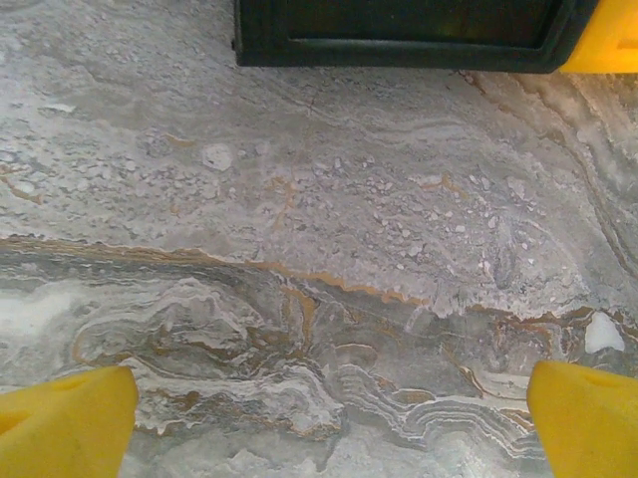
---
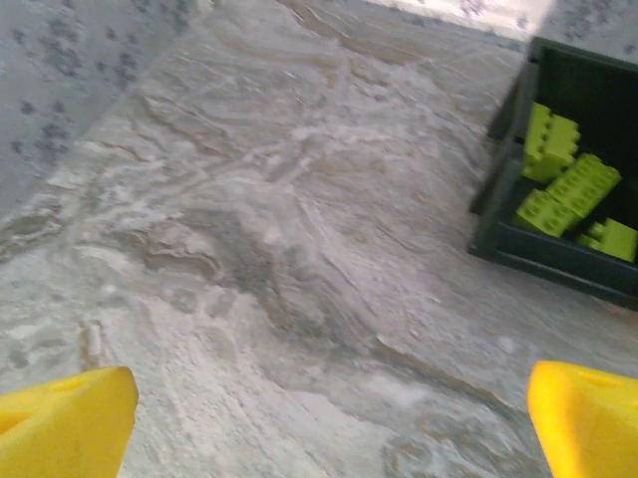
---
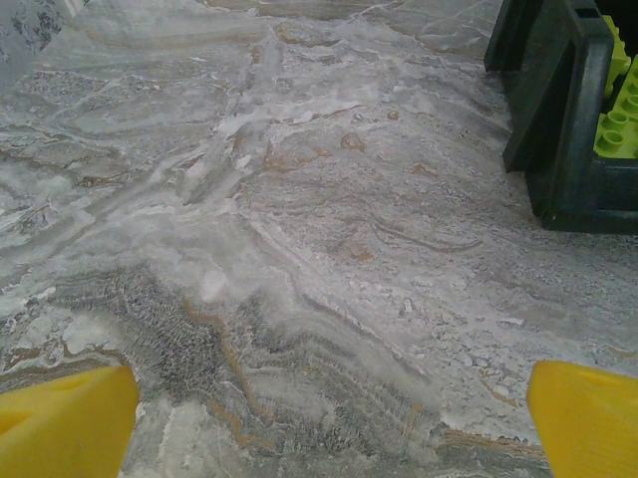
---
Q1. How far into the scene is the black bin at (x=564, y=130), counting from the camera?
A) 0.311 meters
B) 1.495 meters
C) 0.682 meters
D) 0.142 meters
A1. D) 0.142 meters

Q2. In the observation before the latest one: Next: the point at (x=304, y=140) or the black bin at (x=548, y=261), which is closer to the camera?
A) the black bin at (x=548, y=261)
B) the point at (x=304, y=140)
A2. A) the black bin at (x=548, y=261)

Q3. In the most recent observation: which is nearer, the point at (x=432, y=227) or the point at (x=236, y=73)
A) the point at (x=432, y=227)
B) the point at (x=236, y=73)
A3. A) the point at (x=432, y=227)

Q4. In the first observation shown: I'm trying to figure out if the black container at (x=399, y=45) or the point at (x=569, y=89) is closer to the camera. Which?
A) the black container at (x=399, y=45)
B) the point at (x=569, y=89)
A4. A) the black container at (x=399, y=45)

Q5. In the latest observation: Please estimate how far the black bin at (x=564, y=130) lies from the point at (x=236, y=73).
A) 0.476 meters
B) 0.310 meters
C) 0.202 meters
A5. C) 0.202 meters

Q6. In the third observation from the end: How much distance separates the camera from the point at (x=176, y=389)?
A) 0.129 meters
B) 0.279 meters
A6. A) 0.129 meters

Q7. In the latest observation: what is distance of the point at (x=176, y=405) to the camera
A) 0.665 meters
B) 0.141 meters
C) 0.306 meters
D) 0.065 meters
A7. B) 0.141 meters

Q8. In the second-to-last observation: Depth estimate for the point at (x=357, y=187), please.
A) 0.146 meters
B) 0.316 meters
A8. B) 0.316 meters

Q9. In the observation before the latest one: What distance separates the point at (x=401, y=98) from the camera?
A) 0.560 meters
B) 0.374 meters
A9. B) 0.374 meters

